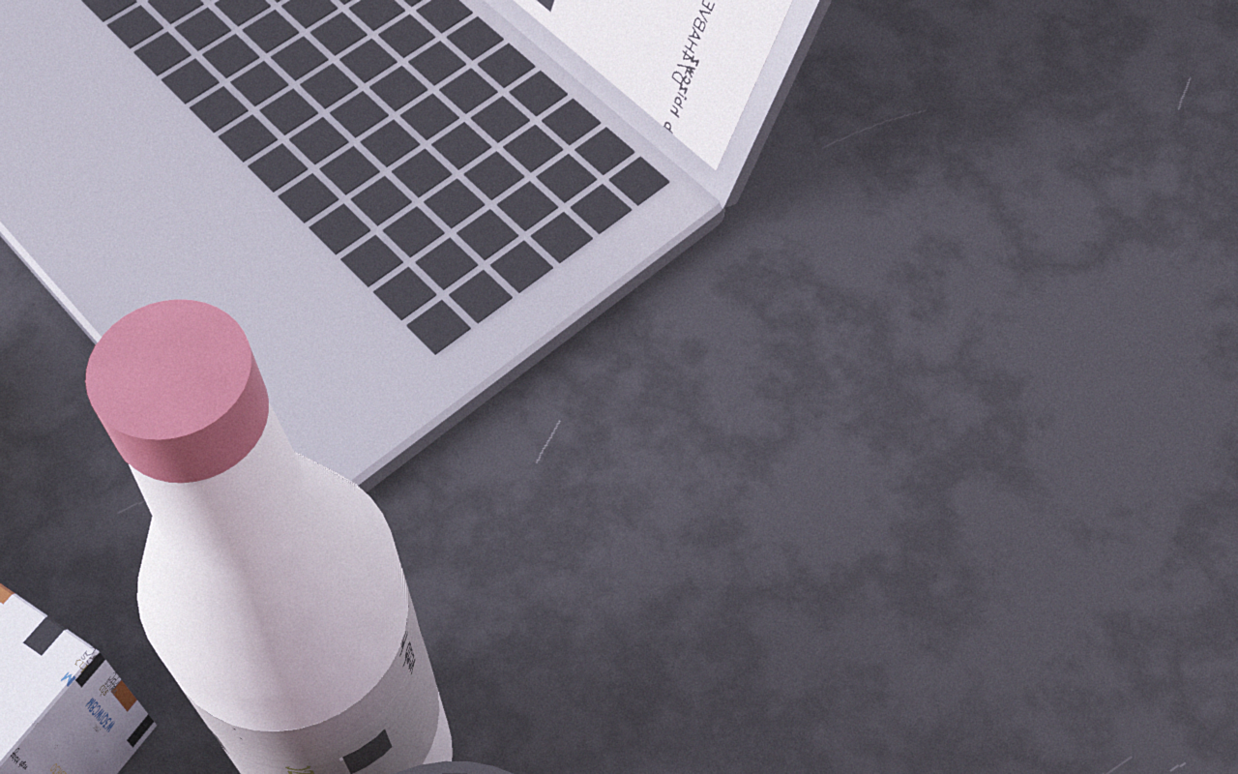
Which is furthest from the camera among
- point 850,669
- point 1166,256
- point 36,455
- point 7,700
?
point 1166,256

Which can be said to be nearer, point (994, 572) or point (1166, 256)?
point (994, 572)

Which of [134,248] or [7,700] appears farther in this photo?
[134,248]

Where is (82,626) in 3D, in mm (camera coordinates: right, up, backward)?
(-173, -77, -512)

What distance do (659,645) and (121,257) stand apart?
239 millimetres

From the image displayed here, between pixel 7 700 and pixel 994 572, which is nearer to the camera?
pixel 7 700

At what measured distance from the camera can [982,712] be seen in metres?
0.496

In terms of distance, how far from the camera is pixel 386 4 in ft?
2.071

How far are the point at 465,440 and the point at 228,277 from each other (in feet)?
0.347

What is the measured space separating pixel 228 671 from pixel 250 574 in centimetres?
3.2

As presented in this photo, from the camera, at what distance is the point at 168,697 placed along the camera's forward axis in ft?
1.639

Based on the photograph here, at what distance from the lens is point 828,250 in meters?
0.586

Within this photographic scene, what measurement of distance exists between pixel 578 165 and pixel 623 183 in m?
0.018

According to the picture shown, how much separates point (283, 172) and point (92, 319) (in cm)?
8.8

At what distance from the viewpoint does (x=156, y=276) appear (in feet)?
1.858

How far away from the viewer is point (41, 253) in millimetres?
572

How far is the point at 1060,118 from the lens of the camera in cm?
61.7

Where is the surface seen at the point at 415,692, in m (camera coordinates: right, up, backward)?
(-0.053, -0.079, -0.414)

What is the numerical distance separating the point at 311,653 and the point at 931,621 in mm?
233

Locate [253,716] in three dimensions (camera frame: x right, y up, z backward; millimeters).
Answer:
(-84, -76, -367)

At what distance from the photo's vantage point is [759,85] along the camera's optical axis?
55.4 cm

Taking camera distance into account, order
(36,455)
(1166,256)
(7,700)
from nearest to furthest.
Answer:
(7,700)
(36,455)
(1166,256)

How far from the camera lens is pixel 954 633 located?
0.509 metres
